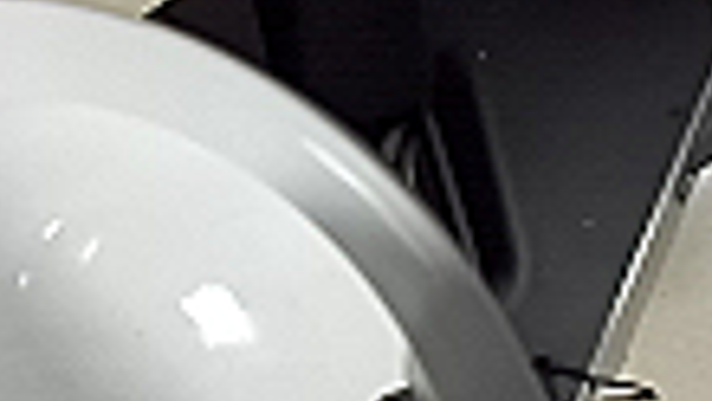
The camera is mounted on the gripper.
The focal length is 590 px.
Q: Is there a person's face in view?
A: No, there isn't.
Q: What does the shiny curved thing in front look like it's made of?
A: Possibly glazed ceramic or glossy plastic.
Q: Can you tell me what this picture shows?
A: It's a blurry close-up of part of a shiny white, rounded dish or basin, with a dark surface behind it and a pale beige area at the right edge.
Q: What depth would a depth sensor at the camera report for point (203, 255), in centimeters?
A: Approx. 16.9 cm.
